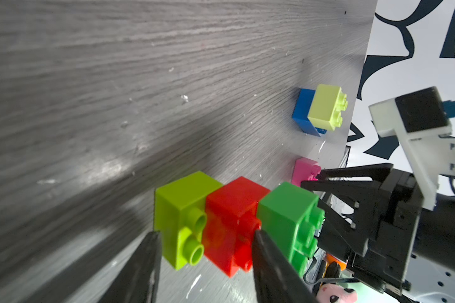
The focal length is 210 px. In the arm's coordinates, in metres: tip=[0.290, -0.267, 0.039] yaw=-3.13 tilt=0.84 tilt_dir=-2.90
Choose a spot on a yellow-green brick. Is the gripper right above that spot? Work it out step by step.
Yellow-green brick: at (183, 204)
Where the gripper would land: (202, 243)
Error right in the picture ≈ -0.006 m
Error up in the picture ≈ 0.019 m
Picture right, in the arm's axes = (cos(yaw), sin(yaw)) = (cos(-3.13), sin(-3.13)) = (-1.000, -0.012)
Picture up, in the arm's axes = (-sin(yaw), cos(yaw)) = (0.012, -1.000)
Move = error right × picture right + error up × picture up = -0.006 × (-1.000, -0.012) + 0.019 × (0.012, -1.000) = (0.006, -0.019) m
Goal = tip + move = (0.290, -0.267) + (0.006, -0.019) = (0.296, -0.286) m
Distance to move = √(0.006² + (-0.019)²) = 0.01992 m
Lined up (within 0.02 m)? 0.01992 < 0.02, so yes
